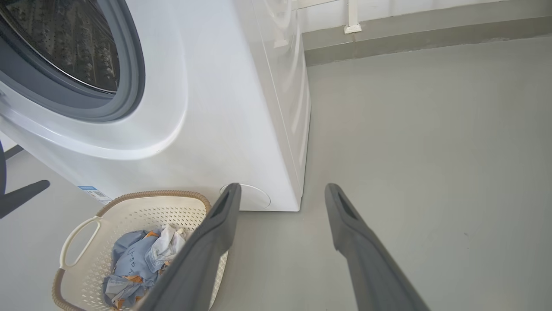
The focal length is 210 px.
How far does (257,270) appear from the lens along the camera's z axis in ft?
1.372

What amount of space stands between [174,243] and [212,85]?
0.383m

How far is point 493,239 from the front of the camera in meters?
0.346

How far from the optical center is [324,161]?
0.557 meters

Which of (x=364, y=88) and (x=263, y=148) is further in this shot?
(x=364, y=88)

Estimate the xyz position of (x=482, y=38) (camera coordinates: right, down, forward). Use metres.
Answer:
(0.753, -0.418, 0.726)

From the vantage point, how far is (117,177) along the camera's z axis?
463 mm

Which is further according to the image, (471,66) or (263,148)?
(471,66)

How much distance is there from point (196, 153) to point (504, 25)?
1091 mm

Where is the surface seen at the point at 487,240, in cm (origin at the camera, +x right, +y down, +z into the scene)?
(36.6, 15.1, 34.8)

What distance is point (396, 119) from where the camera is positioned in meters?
0.587

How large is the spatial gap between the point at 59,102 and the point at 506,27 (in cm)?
129.1

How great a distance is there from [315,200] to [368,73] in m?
0.555

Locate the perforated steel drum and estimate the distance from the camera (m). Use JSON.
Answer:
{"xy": [64, 48], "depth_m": 0.462}

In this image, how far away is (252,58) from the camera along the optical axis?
22.5 cm

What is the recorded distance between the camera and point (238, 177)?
15.56 inches

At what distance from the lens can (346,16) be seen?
0.887 m

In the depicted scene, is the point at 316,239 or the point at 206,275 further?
the point at 316,239
